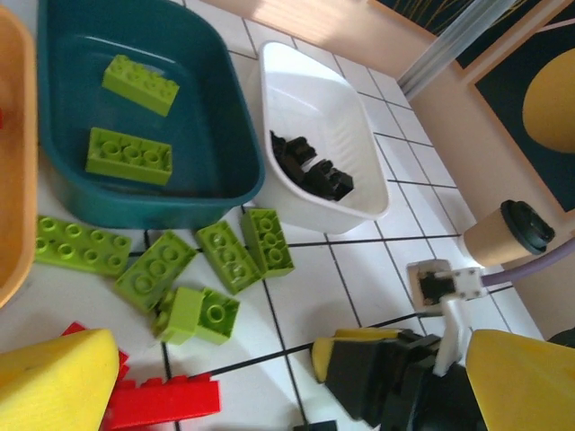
(1) Using the dark teal tray at (x=220, y=108) as the anchor, which vertical direction in the image is the red lego at (x=166, y=399)? Answer up or down.
Solution: Down
(2) In what sideways direction, relative to this photo, does the dark teal tray at (x=220, y=108) have to be moved to line up with the gripper?
Solution: Right
(3) Looking at this image, is the gripper to the left of the red lego at (x=166, y=399)? (Y/N)
Solution: N
(4) Is the red lego at (x=166, y=399) a place that the dark teal tray at (x=220, y=108) reaches by moving closer to the camera or farther from the camera?
Solution: Closer
